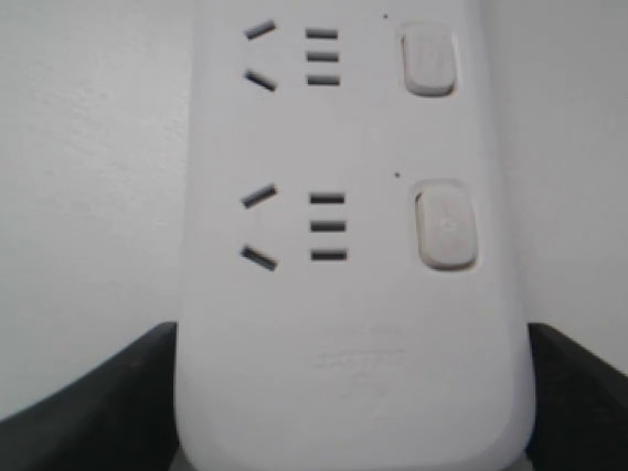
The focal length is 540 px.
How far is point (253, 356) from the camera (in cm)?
10.0
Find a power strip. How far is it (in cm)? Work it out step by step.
Pixel: (354, 353)
Edges: (184, 246), (509, 246)
Apparent span = 509 - 184 = 325 px
True span ≈ 6.7 cm
Depth = focal length * true span / apparent span = 540 * 6.7 / 325 = 11.1 cm
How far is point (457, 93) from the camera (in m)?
0.13
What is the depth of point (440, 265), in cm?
11.1
